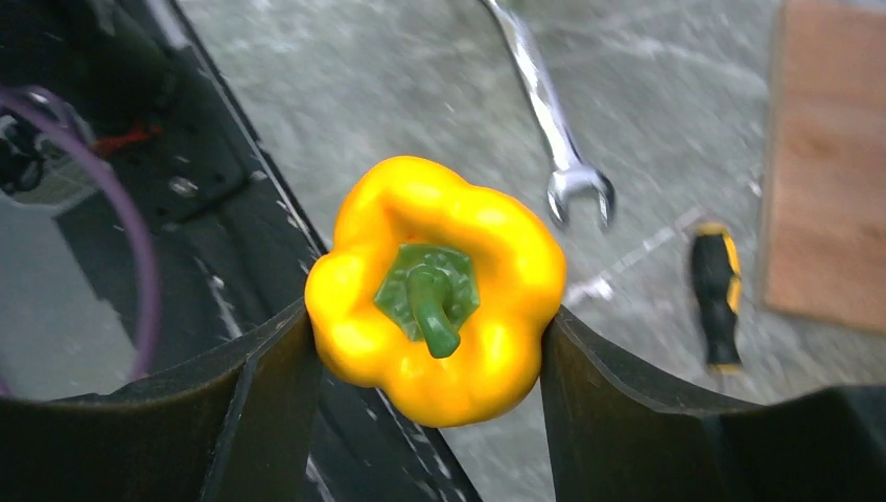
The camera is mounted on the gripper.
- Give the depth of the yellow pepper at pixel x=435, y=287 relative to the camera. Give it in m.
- Estimated at 0.119 m.
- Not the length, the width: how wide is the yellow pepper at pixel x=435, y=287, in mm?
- Around 61 mm across.
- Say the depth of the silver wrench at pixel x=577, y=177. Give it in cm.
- About 29.2 cm from the camera.
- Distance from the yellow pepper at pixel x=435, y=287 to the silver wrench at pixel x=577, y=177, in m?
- Somewhere around 0.201 m.
